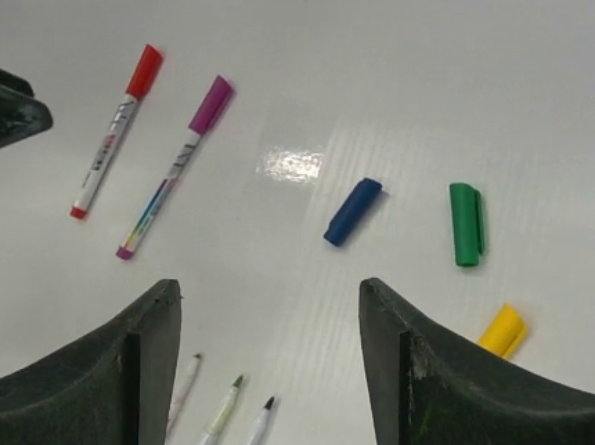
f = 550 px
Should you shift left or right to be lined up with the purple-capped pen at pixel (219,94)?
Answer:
left
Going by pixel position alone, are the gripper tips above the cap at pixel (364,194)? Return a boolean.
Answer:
false
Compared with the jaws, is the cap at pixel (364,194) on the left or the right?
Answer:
right
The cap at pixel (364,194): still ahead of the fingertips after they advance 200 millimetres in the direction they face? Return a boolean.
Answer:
false
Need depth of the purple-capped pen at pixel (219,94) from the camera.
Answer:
366 millimetres
